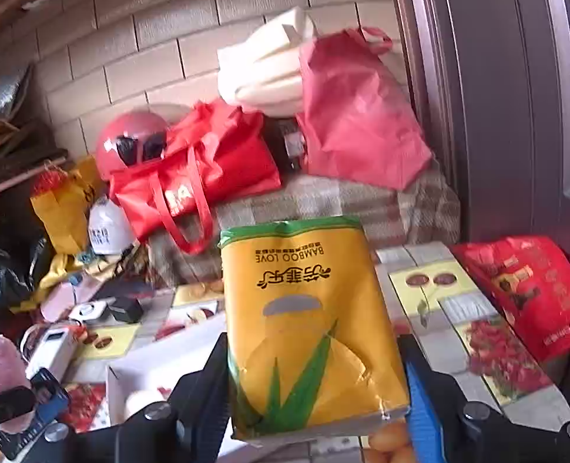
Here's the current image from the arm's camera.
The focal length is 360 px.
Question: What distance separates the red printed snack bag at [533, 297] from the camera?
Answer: approximately 58.8 centimeters

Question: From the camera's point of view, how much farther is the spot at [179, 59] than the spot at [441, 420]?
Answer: approximately 94.3 centimeters

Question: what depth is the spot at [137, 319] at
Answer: approximately 68.0 centimeters

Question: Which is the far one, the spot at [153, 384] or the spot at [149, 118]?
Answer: the spot at [149, 118]

